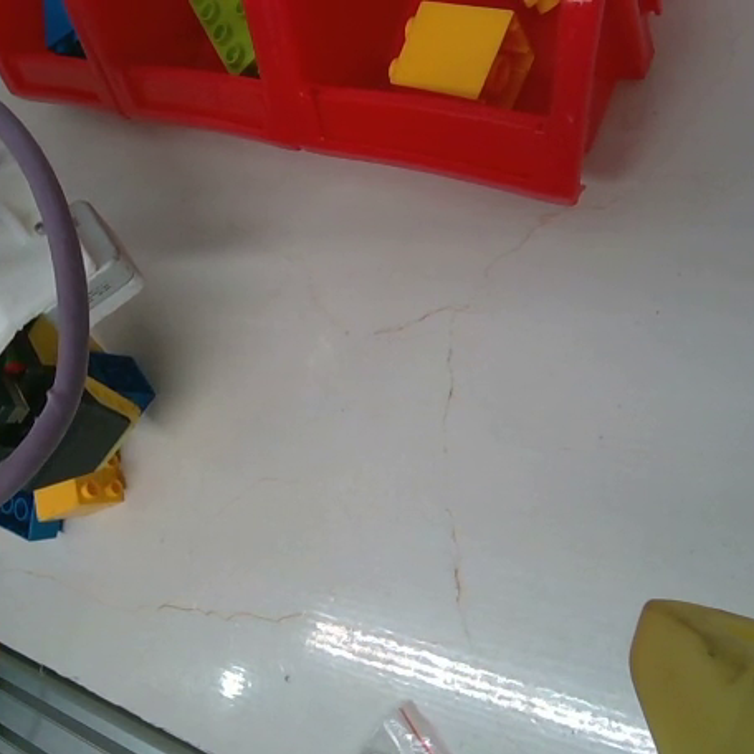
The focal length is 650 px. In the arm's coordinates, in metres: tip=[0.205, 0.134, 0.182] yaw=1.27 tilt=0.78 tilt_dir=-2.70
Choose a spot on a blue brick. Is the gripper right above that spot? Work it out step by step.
Blue brick: at (17, 516)
Spot straight below the gripper: (571, 523)
Error right in the picture ≈ -0.315 m
Error up in the picture ≈ -0.016 m
Picture right, in the arm's axes = (cos(yaw), sin(yaw)) = (cos(1.27), sin(1.27)) = (0.296, 0.955)
Picture up, in the arm's axes = (-sin(yaw), cos(yaw)) = (-0.955, 0.296)
Move = error right × picture right + error up × picture up = -0.315 × (0.296, 0.955) + (-0.016) × (-0.955, 0.296) = (-0.078, -0.306) m
Goal = tip + move = (0.205, 0.134) + (-0.078, -0.306) = (0.127, -0.172) m
Length of the move = √((-0.078)² + (-0.306)²) = 0.316 m
Lined up (within 0.02 m)? 0.316 ≥ 0.02, so no
